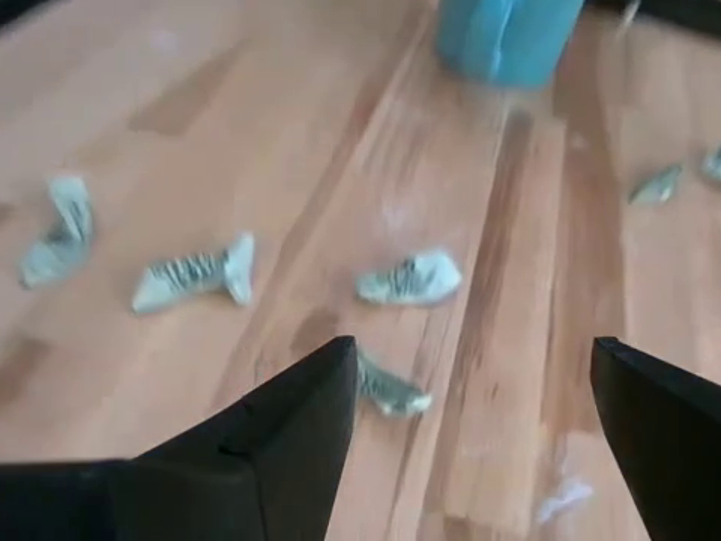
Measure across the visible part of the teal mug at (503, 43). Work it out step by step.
True span: about 9.3 cm
Opposite edges: (437, 43), (565, 43)
Apparent span = 565 - 437 = 128 px
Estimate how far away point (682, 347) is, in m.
0.261
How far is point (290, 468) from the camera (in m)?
0.068
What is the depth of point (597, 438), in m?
0.221
